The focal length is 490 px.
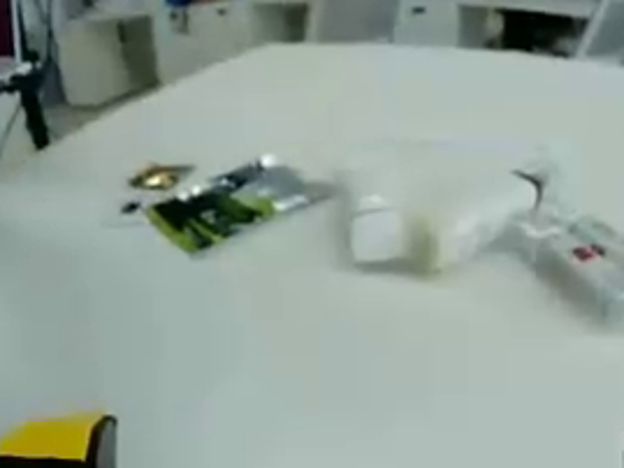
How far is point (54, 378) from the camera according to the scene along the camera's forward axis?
0.950 feet

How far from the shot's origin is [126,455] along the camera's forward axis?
0.786 ft

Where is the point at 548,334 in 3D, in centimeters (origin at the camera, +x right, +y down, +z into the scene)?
(15.2, 6.8, 28.7)

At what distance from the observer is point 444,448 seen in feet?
0.753

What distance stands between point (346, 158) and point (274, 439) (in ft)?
1.193

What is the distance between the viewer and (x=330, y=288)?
1.160 feet

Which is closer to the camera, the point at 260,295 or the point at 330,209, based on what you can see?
the point at 260,295

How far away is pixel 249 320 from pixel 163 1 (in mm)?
3104

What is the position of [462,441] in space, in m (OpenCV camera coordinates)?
(0.076, 0.109, 0.231)

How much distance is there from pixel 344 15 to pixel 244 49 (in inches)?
41.09

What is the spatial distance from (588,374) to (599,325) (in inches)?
1.85

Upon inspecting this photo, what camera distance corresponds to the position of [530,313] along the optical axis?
0.306 metres

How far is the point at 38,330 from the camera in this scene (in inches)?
13.09

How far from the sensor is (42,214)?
0.500m

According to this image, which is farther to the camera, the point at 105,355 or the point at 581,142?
the point at 581,142

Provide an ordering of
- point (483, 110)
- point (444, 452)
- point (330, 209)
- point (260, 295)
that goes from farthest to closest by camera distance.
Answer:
1. point (483, 110)
2. point (330, 209)
3. point (260, 295)
4. point (444, 452)

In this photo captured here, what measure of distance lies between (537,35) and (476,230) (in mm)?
3293

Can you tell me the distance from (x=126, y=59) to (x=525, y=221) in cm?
393.4

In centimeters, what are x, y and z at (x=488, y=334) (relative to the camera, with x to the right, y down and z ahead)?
(11.2, 6.6, 29.5)

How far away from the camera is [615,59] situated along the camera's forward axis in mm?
1708

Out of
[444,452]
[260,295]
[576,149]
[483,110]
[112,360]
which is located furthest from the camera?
[483,110]

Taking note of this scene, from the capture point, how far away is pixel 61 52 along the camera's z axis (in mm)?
3350

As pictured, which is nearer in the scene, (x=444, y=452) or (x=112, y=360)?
(x=444, y=452)
